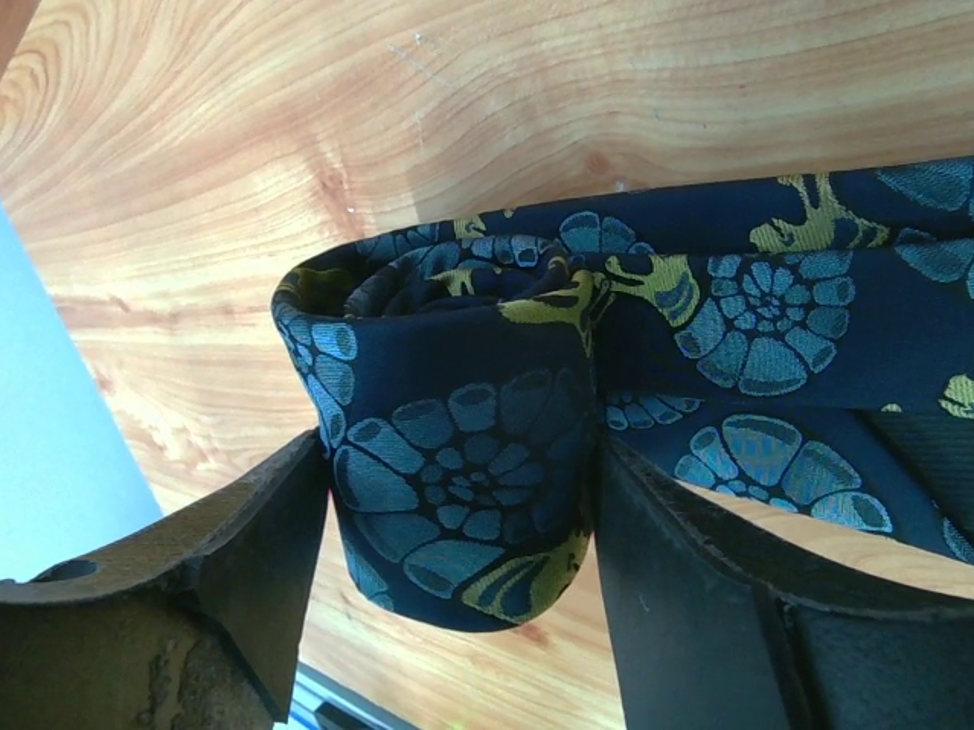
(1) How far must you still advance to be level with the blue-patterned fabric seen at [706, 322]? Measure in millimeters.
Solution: 12 millimeters
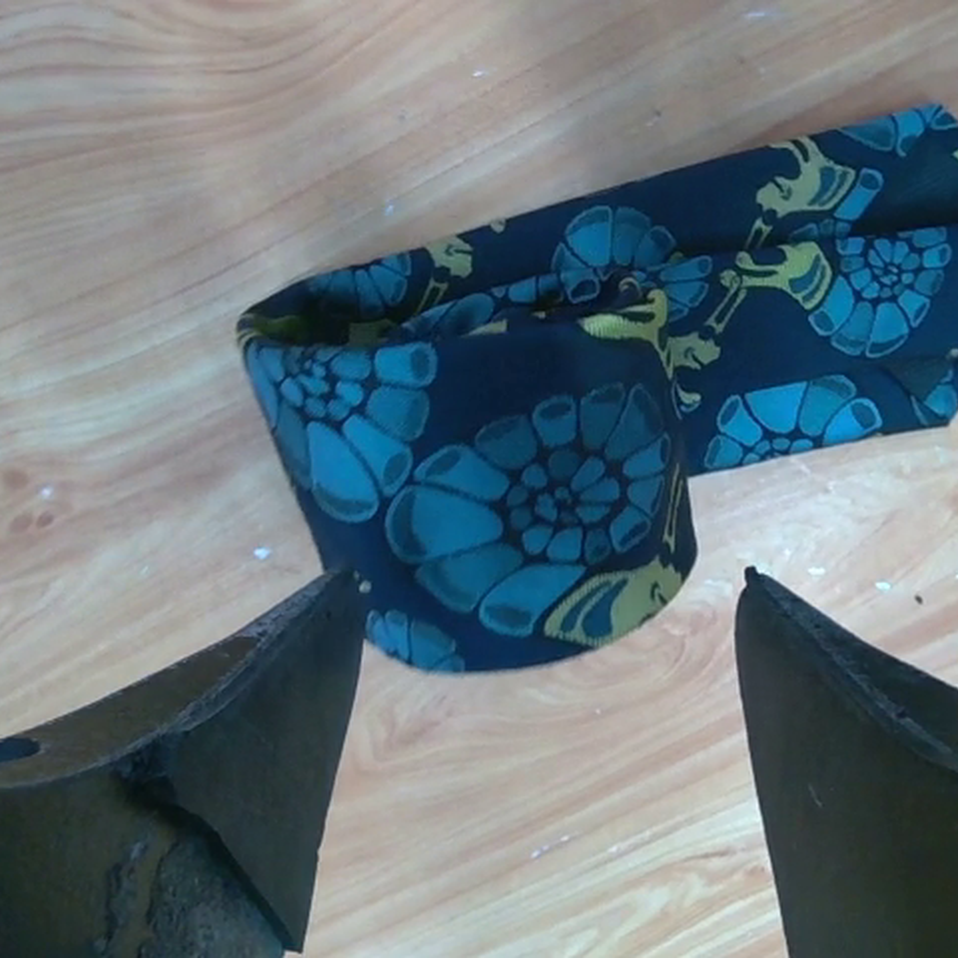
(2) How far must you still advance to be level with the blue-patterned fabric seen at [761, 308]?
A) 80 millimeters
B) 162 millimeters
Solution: A
